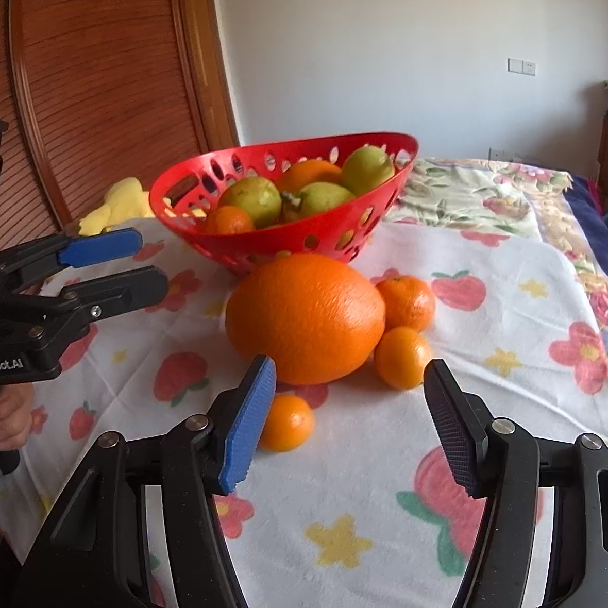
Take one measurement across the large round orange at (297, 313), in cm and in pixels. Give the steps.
True span ≈ 8.4 cm
Edge pixels: (243, 279), (367, 357)
Span in the image = √((367 − 243)² + (357 − 279)²) = 146 px
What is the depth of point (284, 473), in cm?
14.9
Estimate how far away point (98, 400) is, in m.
0.182
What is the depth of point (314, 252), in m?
0.214
